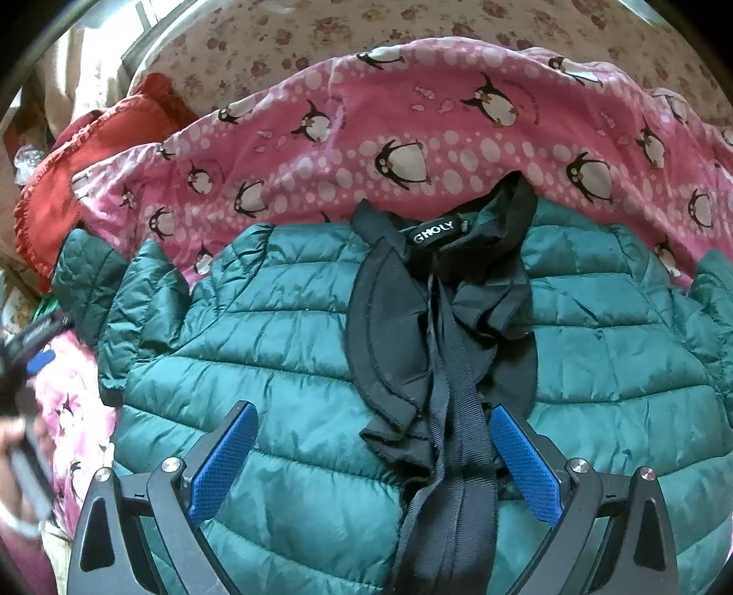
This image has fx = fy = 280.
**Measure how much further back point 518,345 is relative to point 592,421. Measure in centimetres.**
3.8 centimeters.

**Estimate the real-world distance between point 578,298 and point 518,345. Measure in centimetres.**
7.0 centimeters.

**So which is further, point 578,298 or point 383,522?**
Point 578,298.

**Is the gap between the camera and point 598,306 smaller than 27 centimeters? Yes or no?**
Yes.

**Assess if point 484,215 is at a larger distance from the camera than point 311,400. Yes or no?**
Yes.

